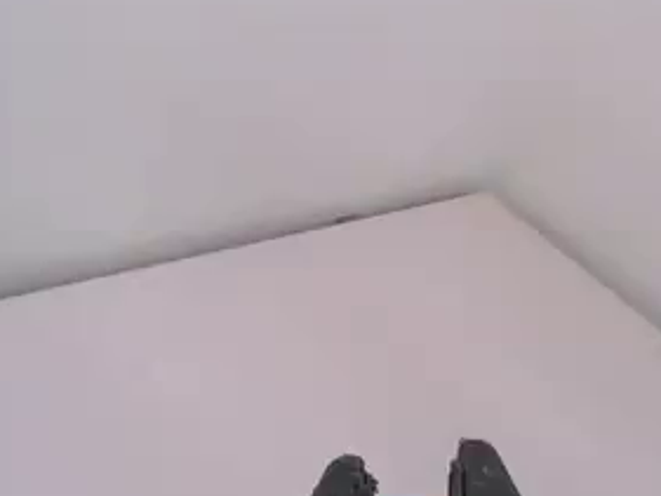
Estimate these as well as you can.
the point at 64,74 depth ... 0.55m.
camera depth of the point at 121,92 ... 0.59m.
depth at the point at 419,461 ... 0.63m.
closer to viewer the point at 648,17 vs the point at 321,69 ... The point at 321,69.
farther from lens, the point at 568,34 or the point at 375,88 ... The point at 568,34.
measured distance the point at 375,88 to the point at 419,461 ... 0.32m.
